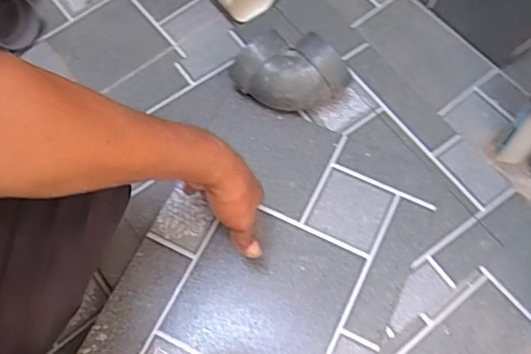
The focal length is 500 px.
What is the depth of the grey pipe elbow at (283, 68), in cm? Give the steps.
Edge pixels: (230, 72), (349, 72)
Physical span ≈ 16.2 cm
Apparent span = 349 − 230 = 119 px
Distance from the camera = focal length × physical span / apparent span = 500 × 16.2 / 119 = 68.1 cm
